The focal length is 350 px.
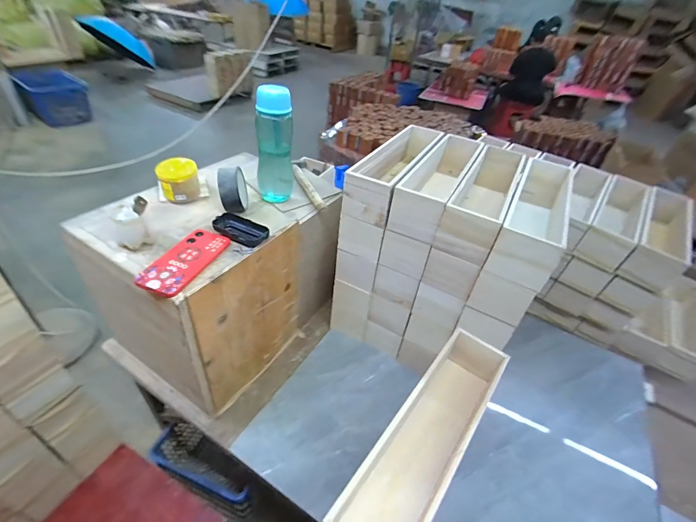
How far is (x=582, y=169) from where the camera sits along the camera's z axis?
38.40 inches

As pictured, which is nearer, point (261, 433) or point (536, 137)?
point (261, 433)

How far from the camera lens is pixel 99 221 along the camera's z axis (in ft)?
2.127

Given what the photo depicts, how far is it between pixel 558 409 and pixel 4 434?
3.863 ft

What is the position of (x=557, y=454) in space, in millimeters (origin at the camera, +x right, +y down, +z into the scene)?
(453, 420, 748)

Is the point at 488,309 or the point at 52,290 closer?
the point at 488,309

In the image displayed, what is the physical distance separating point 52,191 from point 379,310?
7.926ft

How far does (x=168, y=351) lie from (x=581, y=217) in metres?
1.131

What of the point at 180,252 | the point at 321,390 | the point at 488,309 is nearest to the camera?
the point at 180,252

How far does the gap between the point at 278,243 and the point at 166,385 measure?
0.444 m

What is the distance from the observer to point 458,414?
620 mm

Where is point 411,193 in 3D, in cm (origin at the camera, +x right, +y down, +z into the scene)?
(11.7, -12.4, 63.1)

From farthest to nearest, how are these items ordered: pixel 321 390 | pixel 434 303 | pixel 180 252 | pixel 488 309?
pixel 321 390
pixel 434 303
pixel 488 309
pixel 180 252

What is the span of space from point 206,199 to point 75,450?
65.1 cm

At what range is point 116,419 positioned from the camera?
4.187 ft

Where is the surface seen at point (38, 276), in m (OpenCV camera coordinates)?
(-1.187, 0.060, 1.324)

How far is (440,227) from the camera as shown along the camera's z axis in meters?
0.634

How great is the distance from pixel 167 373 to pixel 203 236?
0.346 m

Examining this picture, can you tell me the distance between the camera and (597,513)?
25.77 inches

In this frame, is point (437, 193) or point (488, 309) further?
point (437, 193)

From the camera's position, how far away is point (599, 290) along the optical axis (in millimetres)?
858

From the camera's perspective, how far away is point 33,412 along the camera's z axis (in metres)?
0.674

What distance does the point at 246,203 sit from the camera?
75.6 cm
